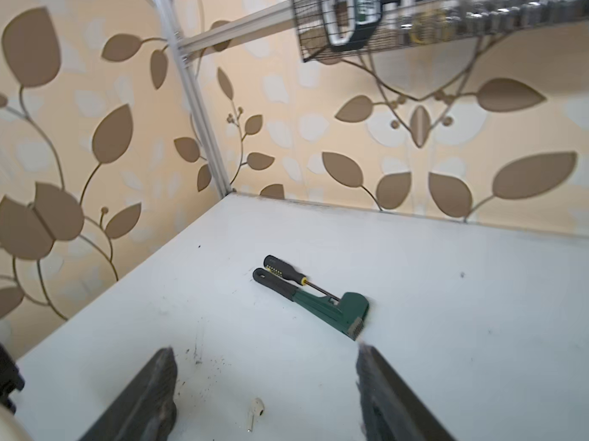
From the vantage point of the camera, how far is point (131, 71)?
25.30 inches

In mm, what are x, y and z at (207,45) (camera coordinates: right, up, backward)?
(-222, 418, -682)

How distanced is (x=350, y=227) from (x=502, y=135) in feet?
0.976

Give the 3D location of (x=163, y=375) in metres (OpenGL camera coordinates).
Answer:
(-0.041, -0.044, -0.086)

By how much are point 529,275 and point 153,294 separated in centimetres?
65.1

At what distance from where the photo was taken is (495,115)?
493mm

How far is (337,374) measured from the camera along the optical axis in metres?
0.389

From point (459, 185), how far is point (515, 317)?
243 millimetres

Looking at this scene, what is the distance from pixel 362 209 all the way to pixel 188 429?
1.727ft

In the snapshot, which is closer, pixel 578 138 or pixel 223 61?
pixel 578 138

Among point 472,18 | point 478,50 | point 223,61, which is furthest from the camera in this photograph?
point 223,61

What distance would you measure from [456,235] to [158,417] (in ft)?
1.903

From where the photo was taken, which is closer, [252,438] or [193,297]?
[252,438]

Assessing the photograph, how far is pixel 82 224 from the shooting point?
0.609 m

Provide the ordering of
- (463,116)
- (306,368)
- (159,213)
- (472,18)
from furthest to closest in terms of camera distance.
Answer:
(159,213) > (463,116) > (306,368) > (472,18)

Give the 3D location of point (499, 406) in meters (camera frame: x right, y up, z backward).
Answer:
(0.210, -0.180, -0.335)

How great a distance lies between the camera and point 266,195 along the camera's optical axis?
2.823 feet

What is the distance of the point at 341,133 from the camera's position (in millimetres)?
640

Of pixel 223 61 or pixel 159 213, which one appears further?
pixel 159 213

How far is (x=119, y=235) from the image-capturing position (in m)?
0.687

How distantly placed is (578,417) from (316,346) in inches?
10.37

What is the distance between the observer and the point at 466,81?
48.7 cm

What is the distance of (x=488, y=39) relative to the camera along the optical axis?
1.466ft
